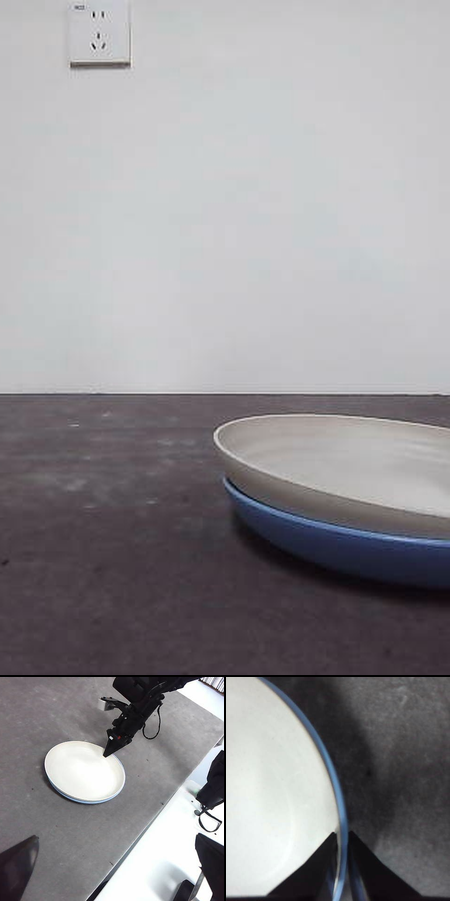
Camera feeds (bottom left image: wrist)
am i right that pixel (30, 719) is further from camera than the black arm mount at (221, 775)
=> Yep
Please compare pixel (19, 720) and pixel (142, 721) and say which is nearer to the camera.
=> Pixel (142, 721) is the nearer one.
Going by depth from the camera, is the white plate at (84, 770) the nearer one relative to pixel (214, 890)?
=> Nope
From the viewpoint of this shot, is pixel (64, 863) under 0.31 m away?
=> Nope
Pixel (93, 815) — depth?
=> 0.499 m from the camera.
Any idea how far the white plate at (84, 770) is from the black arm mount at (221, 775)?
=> About 0.350 m.
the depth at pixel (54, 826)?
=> Its depth is about 0.460 m.
